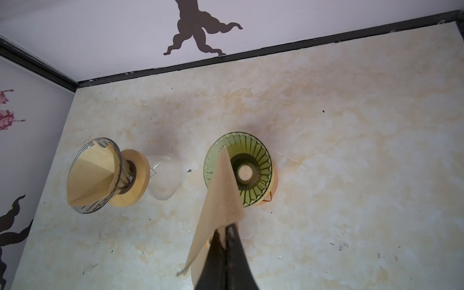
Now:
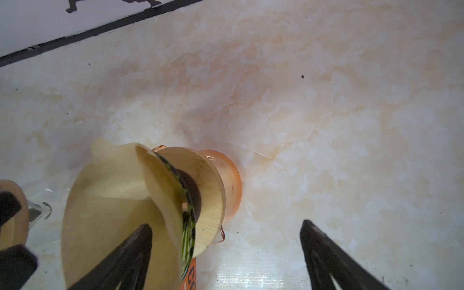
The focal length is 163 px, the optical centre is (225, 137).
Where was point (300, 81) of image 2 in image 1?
[321, 113]
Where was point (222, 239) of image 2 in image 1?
[259, 216]
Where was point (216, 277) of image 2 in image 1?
[253, 244]
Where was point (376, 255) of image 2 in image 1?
[374, 237]
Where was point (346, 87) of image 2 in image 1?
[354, 121]
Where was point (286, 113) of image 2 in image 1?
[310, 133]
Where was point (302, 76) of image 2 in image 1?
[323, 111]
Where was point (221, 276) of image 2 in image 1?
[257, 244]
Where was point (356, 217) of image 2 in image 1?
[359, 209]
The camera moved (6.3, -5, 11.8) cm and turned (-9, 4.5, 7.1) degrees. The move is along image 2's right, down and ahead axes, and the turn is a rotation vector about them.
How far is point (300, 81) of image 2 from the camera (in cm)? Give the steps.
In image 1: (321, 113)
Lens distortion: small
With the camera's turn undone = (321, 113) rotated by (9, -4.5, -7.1) degrees = (303, 77)
Disparity in y = 77 - 81 = -4 px, too small to triangulate
Estimated depth: about 23.7 cm
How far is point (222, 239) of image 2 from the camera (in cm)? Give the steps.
In image 1: (259, 216)
Lens distortion: small, but non-square pixels can throw off triangulation
Estimated depth: about 23.8 cm
